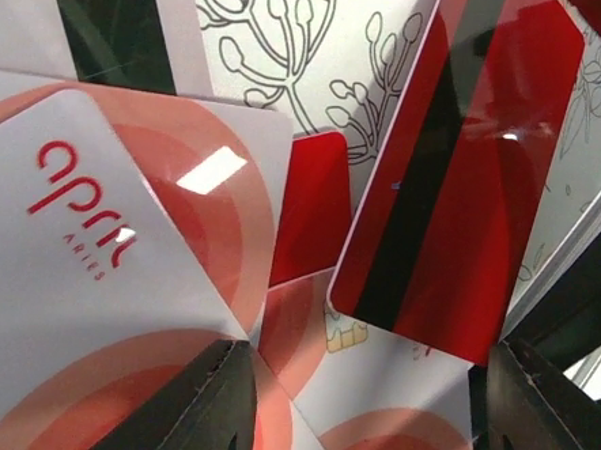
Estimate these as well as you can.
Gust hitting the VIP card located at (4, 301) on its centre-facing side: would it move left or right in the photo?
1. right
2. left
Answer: 2. left
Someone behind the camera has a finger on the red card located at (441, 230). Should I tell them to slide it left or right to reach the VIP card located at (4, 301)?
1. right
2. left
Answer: 2. left
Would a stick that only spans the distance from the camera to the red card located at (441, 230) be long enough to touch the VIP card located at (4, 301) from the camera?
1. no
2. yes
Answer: 2. yes
